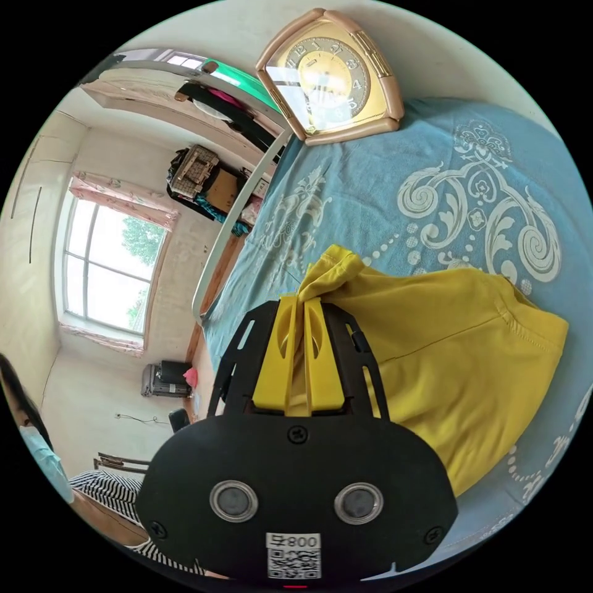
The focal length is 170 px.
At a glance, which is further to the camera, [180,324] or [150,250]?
[180,324]

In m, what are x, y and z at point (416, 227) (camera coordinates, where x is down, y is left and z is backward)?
(-0.110, -0.180, -0.214)

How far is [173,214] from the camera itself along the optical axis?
203.1 centimetres

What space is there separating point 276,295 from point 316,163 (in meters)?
0.44

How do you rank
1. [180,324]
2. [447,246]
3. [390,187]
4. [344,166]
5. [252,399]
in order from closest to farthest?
[252,399], [447,246], [390,187], [344,166], [180,324]

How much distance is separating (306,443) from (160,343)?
4189 mm

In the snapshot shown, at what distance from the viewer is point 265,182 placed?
1.72 m

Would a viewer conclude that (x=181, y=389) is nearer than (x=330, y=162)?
No

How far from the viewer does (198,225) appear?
2.37m

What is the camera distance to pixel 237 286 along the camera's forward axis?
63.2cm

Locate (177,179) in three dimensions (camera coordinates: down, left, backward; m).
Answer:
(-1.260, 1.269, -1.278)

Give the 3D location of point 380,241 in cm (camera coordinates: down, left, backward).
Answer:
(-9.6, -13.6, -25.8)

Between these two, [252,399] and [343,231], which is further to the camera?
[343,231]

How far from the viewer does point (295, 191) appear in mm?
493

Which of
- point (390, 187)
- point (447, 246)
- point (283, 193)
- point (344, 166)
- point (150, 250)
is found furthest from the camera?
point (150, 250)

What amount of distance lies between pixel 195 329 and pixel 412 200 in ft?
12.36

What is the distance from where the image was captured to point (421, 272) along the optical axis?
0.20 m

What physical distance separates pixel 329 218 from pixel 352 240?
0.315 feet

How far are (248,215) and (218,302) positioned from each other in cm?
152.8

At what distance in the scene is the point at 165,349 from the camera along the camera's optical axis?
3.02 meters

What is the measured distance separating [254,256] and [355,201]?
38.6 centimetres

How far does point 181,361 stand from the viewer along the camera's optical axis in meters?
3.35

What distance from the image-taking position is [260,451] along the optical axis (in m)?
0.04
